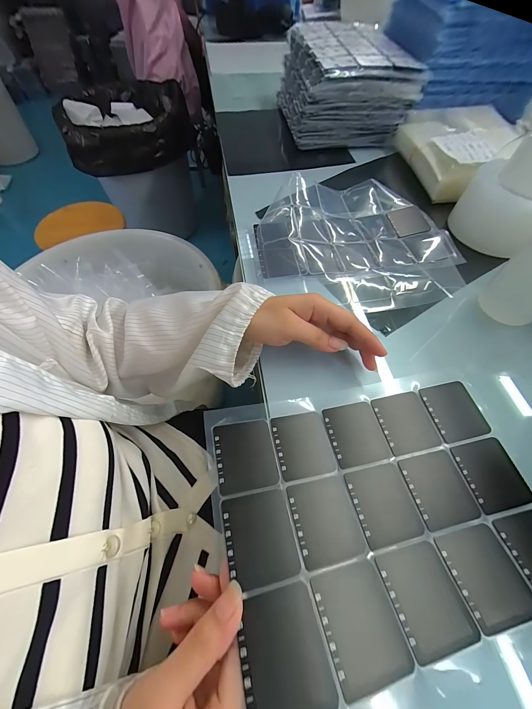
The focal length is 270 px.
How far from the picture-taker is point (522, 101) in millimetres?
506

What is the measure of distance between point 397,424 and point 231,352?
17.5 cm

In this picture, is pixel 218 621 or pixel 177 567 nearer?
pixel 218 621

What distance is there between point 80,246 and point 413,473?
2.846 feet

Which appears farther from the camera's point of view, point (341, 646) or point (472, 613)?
point (472, 613)

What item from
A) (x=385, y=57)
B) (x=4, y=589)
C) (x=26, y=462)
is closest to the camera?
(x=4, y=589)

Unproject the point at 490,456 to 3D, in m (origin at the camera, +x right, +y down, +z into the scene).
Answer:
(0.206, 0.094, 0.244)

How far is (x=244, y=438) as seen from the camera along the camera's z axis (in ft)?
0.776

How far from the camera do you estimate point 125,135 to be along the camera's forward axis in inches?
37.84

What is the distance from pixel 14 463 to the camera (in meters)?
0.174

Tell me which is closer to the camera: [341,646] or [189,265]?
[341,646]

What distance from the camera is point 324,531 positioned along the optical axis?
204mm

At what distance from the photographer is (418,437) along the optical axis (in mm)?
252

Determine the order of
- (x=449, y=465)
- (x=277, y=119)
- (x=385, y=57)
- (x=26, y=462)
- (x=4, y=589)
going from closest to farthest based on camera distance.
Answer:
(x=4, y=589) → (x=26, y=462) → (x=449, y=465) → (x=385, y=57) → (x=277, y=119)

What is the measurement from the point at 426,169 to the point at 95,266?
79.3 centimetres

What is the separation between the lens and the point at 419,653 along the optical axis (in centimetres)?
16.6

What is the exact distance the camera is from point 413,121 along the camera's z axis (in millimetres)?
490

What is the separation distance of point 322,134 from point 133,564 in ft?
2.224

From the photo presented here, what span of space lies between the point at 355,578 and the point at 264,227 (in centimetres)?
42.3

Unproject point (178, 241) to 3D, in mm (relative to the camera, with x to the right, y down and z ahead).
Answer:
(-224, -289, 682)

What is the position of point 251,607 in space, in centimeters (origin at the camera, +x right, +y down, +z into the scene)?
(-0.9, 16.0, 16.8)

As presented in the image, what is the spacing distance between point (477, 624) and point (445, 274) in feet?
1.131

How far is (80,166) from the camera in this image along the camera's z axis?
1.081m
